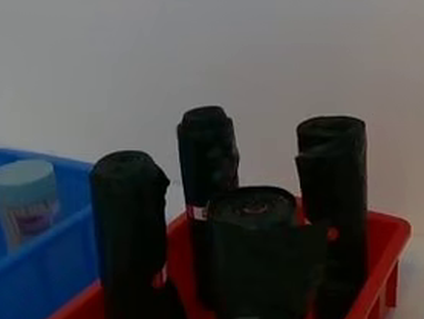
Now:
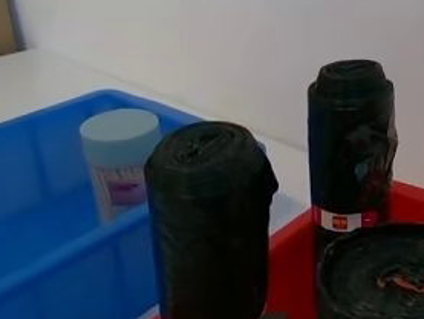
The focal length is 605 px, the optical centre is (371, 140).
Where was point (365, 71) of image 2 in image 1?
[213, 113]
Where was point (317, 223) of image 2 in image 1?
[191, 217]
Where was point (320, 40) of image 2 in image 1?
[174, 92]
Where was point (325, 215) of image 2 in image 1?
[196, 210]
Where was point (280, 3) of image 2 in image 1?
[138, 66]
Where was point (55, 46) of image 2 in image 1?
out of view
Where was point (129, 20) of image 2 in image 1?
out of view
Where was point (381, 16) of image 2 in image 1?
[220, 71]
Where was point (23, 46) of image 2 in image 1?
out of view
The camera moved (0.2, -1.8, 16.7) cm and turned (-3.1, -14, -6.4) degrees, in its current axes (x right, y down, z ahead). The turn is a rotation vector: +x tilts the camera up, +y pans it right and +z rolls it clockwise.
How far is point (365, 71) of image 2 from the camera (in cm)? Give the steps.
Same point in image 1: (213, 113)
Lens distortion: small
Corrected for the turn = (213, 113) rotated by (3.1, 14, 6.4) degrees = (369, 73)
Shift in x = 369 - 365 = 4 px, too small to triangulate
Depth ≈ 26.9 cm
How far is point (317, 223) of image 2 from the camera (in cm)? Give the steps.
Same point in image 1: (191, 217)
Lens distortion: small
Corrected for the turn = (191, 217) rotated by (3.1, 14, 6.4) degrees = (339, 170)
Shift in y = 170 - 223 = -53 px
Pixels from centre = 170 - 140 = 30 px
Depth = (focal length · move down - pixels from centre · move ahead) / shift = (605 · (-1.8) - 30 · 16.7) / (-53) = (-1089 - 501) / (-53) = -1590 / (-53) = 30.0 cm
